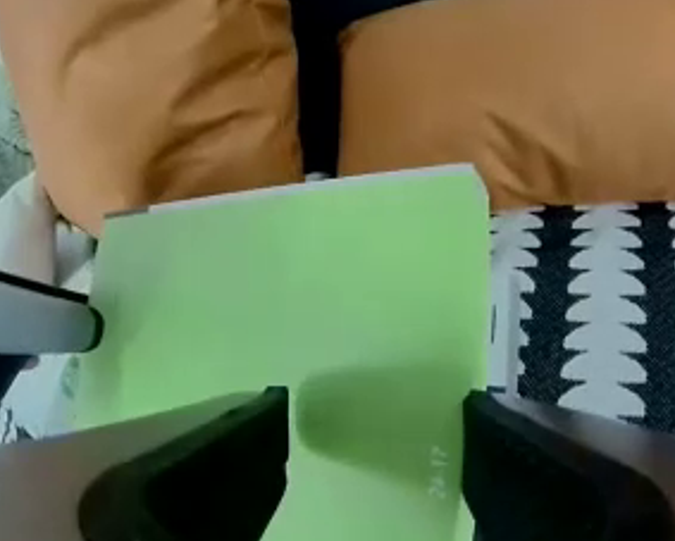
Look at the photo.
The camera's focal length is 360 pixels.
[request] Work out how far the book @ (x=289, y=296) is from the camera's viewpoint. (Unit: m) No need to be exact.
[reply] 0.12
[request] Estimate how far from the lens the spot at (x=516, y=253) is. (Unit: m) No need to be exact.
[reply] 0.22
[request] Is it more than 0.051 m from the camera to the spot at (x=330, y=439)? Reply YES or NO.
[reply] YES
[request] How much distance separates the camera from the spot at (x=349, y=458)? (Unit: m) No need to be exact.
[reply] 0.11
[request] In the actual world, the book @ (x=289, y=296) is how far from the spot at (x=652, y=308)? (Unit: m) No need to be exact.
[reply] 0.20
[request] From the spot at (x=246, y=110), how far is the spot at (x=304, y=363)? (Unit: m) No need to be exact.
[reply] 0.18
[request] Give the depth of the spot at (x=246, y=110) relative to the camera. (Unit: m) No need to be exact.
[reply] 0.22
